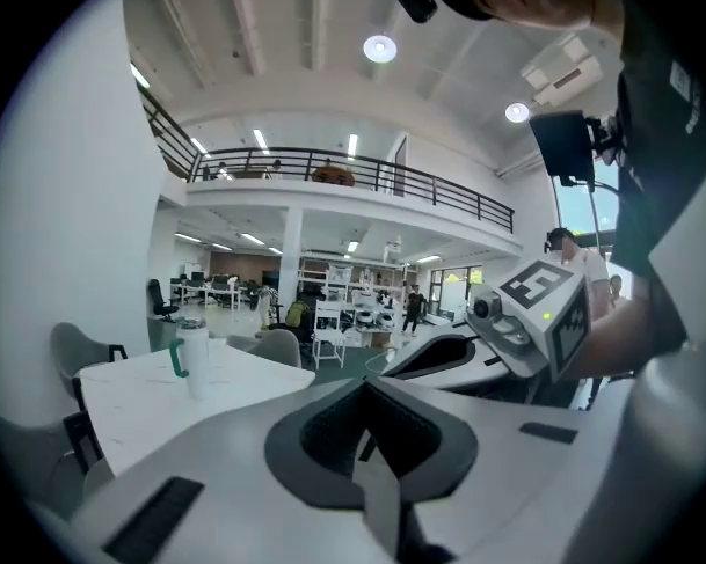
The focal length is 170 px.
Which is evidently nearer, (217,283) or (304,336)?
(304,336)

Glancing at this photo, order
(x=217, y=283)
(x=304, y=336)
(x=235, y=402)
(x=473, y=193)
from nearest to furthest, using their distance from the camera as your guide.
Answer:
(x=235, y=402) → (x=304, y=336) → (x=473, y=193) → (x=217, y=283)

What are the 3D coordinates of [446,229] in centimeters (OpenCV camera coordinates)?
(180.1, -102.0, 302.6)

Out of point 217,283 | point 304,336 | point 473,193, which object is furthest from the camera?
point 217,283

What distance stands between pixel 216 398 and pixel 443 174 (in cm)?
468.0

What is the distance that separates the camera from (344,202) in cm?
282.0

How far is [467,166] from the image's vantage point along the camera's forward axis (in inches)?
130.35

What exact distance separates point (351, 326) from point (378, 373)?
1.048 meters

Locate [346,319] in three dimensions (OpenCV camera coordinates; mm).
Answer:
(-126, 667, 3057)

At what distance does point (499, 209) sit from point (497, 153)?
63.22 inches

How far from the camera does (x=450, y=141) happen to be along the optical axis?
3.141 meters

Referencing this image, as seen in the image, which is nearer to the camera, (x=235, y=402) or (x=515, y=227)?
(x=235, y=402)

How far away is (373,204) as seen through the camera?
113.40 inches

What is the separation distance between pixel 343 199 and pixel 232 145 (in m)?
5.234

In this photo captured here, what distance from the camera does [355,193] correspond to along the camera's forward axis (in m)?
2.737

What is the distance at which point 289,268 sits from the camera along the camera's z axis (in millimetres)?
2755

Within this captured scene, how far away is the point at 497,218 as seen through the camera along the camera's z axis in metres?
3.316

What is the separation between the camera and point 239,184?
8.268 ft

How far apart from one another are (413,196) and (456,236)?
1189 millimetres

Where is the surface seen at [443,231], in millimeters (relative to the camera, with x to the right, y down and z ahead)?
(1720, -988, 3021)

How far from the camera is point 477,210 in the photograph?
3.276 m

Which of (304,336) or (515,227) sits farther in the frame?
(515,227)

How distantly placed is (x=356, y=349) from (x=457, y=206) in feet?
11.812
